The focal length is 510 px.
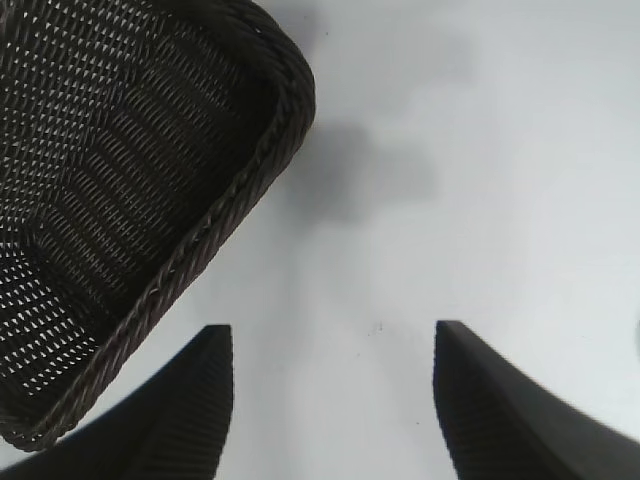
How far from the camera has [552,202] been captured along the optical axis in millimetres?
275

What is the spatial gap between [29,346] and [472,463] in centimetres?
31.9

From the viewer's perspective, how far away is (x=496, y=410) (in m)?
0.075

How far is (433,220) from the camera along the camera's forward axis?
0.957 ft

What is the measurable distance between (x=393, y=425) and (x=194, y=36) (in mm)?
267

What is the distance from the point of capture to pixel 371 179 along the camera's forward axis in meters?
0.302

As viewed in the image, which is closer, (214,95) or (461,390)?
(461,390)

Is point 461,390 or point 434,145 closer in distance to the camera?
point 461,390

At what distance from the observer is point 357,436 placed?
30.1 centimetres

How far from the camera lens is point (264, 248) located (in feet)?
1.050

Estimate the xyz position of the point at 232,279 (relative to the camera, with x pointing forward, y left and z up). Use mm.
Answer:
(326, 58, -32)

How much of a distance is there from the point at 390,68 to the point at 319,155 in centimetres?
6.5

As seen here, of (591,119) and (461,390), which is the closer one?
(461,390)

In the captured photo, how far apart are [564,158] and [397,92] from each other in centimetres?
9.8

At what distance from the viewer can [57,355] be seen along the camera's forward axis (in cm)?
33.2

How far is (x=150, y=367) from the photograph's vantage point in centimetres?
34.0

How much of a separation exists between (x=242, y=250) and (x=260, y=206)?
3.0 cm

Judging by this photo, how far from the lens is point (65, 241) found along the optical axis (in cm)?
35.1

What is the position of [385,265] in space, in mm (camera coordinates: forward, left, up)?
(299, -36, -21)

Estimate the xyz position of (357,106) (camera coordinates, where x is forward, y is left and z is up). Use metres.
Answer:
(0.306, -0.020, 0.073)

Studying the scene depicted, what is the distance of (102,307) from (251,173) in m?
0.185
